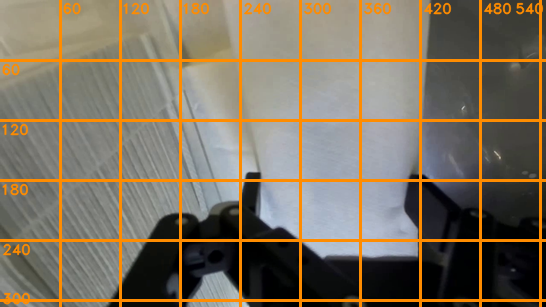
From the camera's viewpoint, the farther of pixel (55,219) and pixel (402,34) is pixel (402,34).
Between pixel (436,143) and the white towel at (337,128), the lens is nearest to the white towel at (337,128).
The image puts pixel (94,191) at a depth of 11 cm.
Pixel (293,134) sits 14 cm from the camera.
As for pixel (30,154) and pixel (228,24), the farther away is pixel (228,24).
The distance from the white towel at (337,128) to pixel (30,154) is 11 cm.
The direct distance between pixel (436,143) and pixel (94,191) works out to 33 cm.
